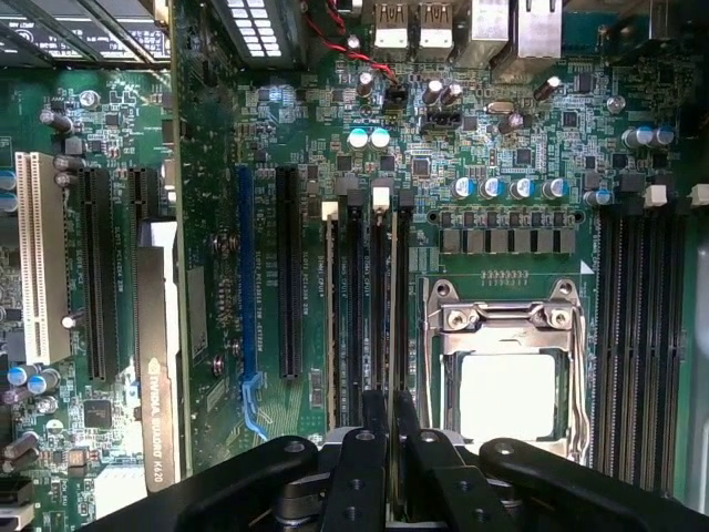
Going straight from the square metal processor socket at (503, 377) to the black slot rails at (355, 308) covers 0.07 m.
Measured from the camera, the black slot rails at (355, 308) is 0.19 m away.
Measured point to point, the spot at (203, 75) and the thin green circuit-board stick at (388, 323) are 0.12 m apart.
The camera sees the thin green circuit-board stick at (388, 323) at a depth of 0.19 m.
From where the picture was taken, the square metal processor socket at (503, 377) is about 0.19 m away.
The distance between the lens and the spot at (203, 75) is 0.14 m.
In the real scene, the spot at (578, 396) and the spot at (444, 165) are separated by 0.12 m, point to point.
